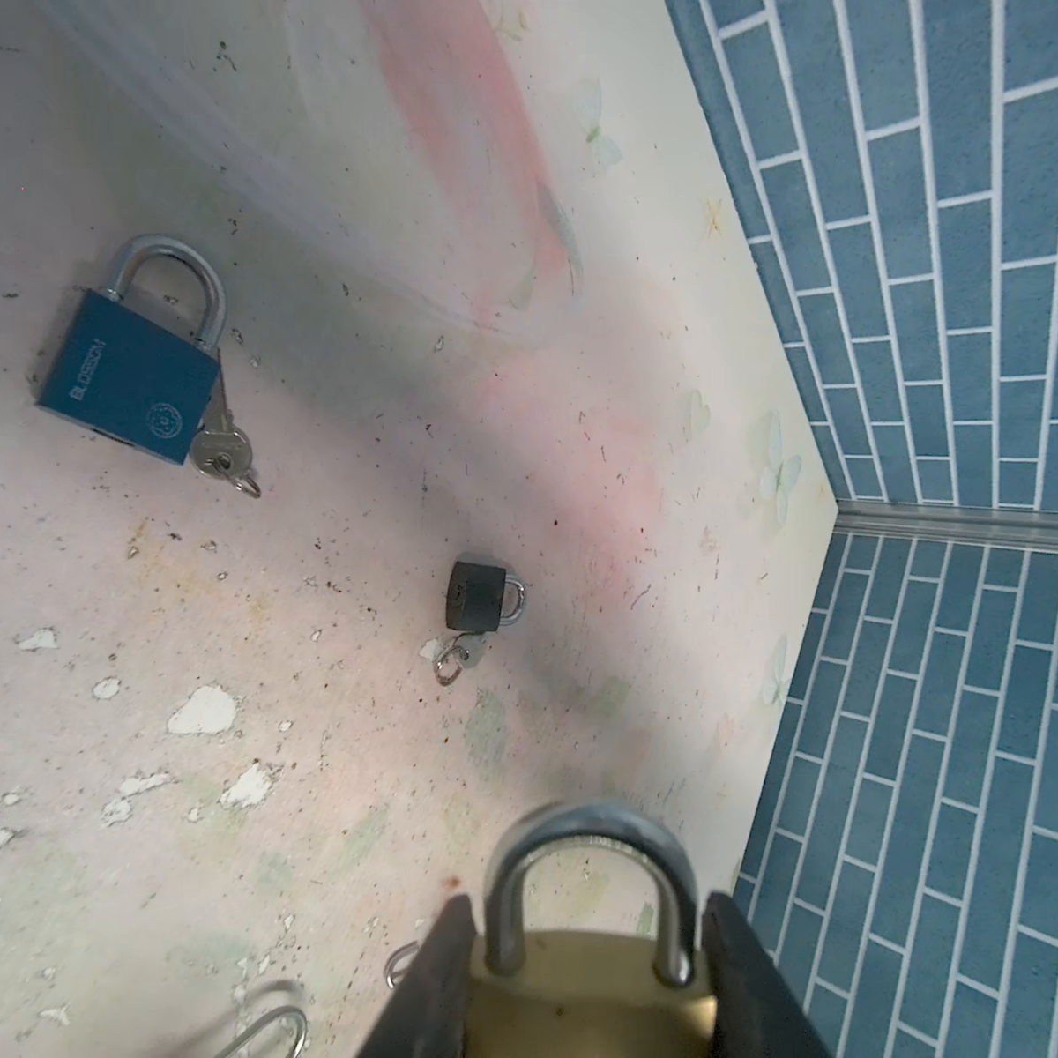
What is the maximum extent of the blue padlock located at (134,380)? 64 mm
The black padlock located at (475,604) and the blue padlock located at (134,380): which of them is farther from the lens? the black padlock
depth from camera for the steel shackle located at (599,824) 83 mm
